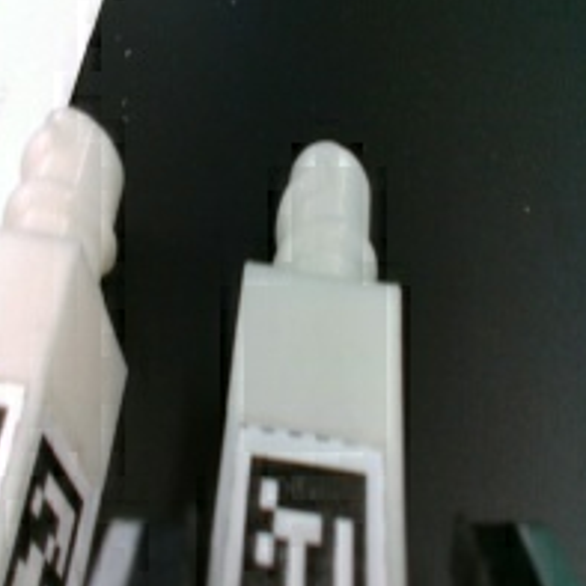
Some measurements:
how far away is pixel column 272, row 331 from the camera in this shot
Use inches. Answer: about 3.3 in
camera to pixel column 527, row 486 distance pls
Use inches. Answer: about 4.1 in
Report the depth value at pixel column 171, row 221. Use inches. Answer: about 5.2 in
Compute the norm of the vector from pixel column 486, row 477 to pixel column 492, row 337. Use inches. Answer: about 0.8 in
